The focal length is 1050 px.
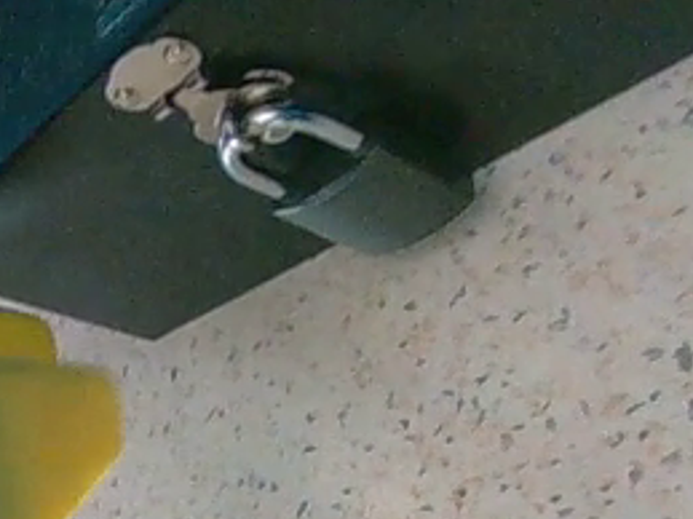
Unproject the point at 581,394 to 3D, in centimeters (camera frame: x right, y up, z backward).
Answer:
(4.3, -2.5, -20.2)

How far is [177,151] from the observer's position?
0.724 feet

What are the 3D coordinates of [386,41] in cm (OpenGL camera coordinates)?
(0.6, 3.8, -19.7)

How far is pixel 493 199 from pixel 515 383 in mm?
42

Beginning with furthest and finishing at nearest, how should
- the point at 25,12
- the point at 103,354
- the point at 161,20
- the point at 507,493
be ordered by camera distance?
the point at 103,354 > the point at 25,12 > the point at 507,493 > the point at 161,20

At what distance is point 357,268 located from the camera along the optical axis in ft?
0.845

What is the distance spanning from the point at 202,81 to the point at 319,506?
0.337ft

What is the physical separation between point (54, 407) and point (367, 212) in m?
0.091

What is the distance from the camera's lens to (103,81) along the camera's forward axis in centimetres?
19.9

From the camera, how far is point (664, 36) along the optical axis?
0.202m

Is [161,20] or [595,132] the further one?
[595,132]

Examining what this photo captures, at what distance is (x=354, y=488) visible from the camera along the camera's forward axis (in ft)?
0.774

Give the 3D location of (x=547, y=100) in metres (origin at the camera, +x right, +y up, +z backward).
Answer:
(0.038, 0.030, -0.217)

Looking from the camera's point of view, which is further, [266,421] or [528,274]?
[266,421]

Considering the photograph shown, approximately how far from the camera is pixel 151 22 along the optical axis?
0.187 meters

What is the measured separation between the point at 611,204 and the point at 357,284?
0.067m

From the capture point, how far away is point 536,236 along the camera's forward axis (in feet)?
0.726

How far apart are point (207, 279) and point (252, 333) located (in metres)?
0.019

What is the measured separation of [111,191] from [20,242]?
3.4cm

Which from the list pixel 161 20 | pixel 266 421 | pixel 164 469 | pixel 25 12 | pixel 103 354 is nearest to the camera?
pixel 161 20

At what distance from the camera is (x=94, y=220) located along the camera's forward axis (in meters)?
0.245

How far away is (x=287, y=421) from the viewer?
0.849 feet

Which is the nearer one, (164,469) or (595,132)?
(595,132)
